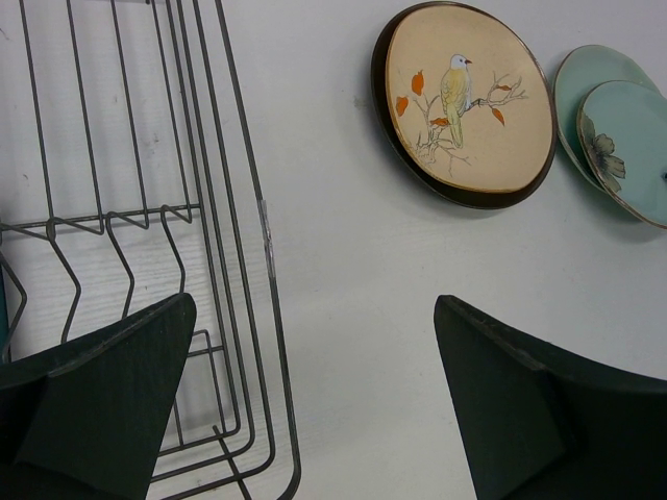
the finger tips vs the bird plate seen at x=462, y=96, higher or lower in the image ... lower
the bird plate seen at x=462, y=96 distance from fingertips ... 34.8 centimeters
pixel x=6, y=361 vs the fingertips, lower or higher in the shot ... lower
